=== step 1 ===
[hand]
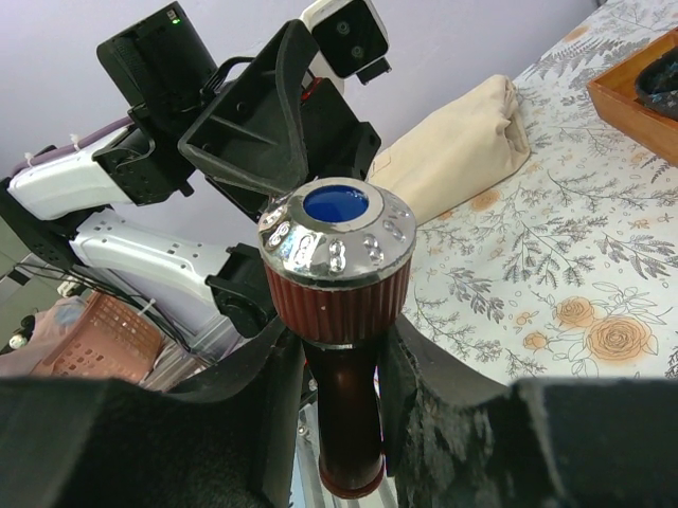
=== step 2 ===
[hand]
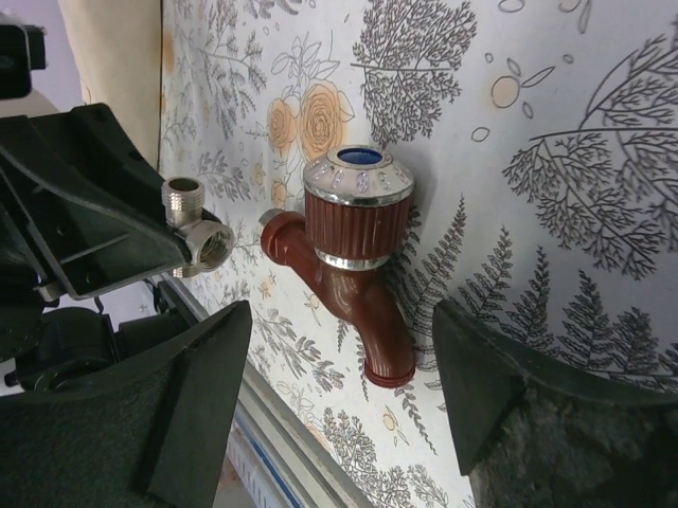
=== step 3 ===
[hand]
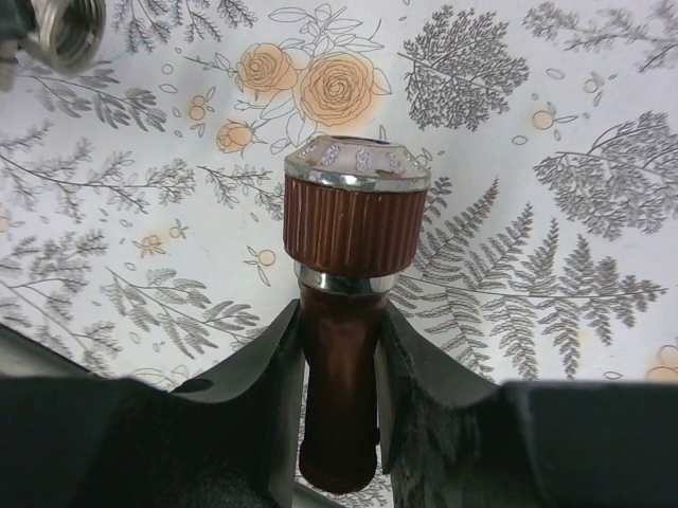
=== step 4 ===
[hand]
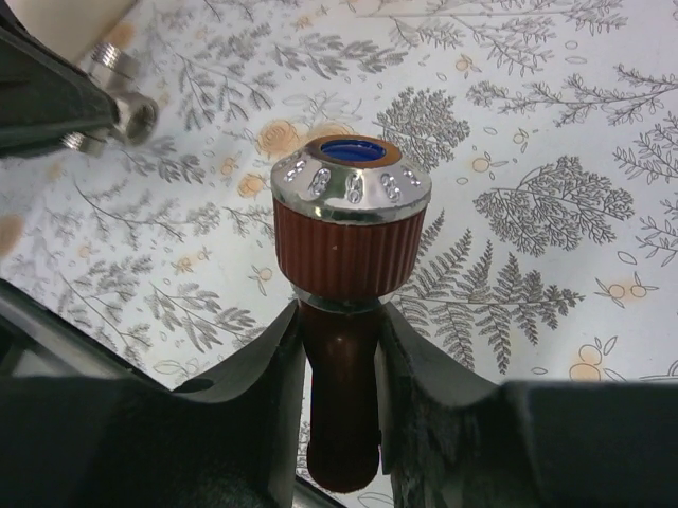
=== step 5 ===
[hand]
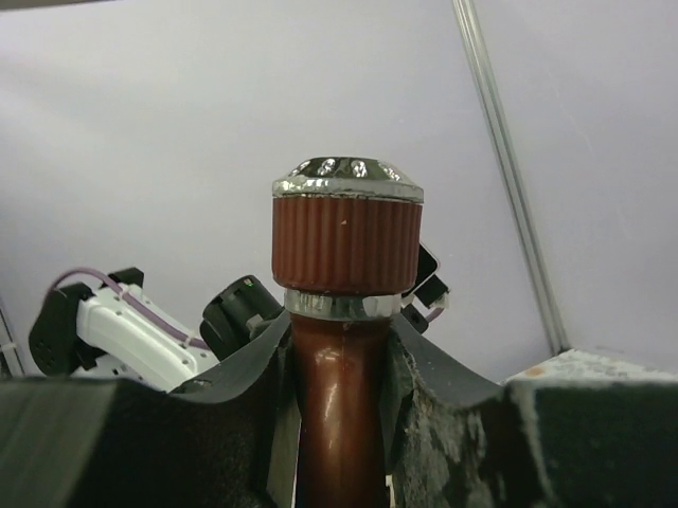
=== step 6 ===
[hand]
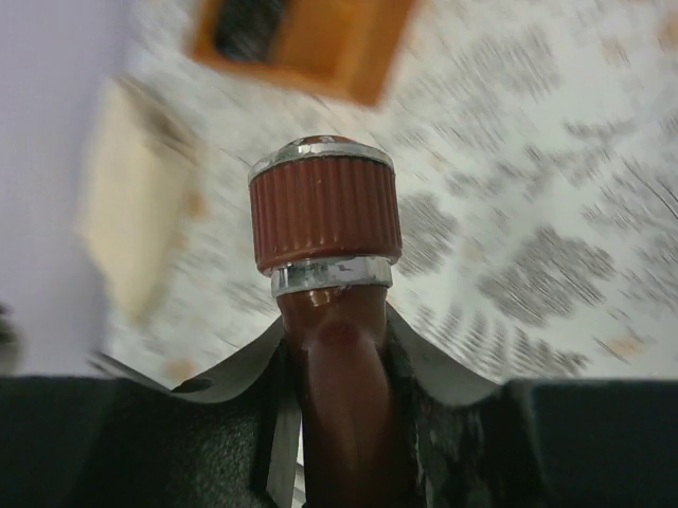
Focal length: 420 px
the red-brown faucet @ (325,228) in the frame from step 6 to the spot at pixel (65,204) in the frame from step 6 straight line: 71.7 centimetres
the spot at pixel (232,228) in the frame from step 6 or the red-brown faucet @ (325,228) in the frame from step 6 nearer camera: the red-brown faucet @ (325,228) in the frame from step 6
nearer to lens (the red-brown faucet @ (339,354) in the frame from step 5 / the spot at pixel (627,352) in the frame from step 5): the red-brown faucet @ (339,354) in the frame from step 5
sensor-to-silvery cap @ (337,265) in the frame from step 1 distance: 9.1 centimetres
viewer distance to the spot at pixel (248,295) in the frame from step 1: 44.3 centimetres
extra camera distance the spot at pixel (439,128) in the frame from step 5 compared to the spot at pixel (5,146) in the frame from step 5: 20.0 centimetres
